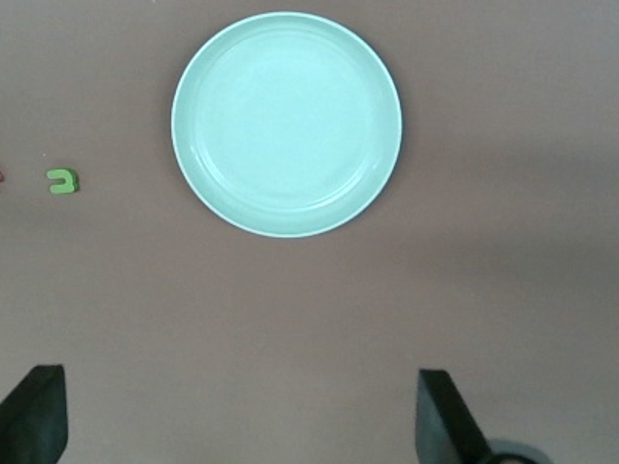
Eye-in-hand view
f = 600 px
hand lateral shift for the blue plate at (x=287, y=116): right by 1.6 centimeters
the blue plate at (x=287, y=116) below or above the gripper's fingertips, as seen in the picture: above
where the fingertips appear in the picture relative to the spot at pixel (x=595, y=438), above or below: above
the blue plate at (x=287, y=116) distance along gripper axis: 37.8 centimeters
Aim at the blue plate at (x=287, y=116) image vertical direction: up
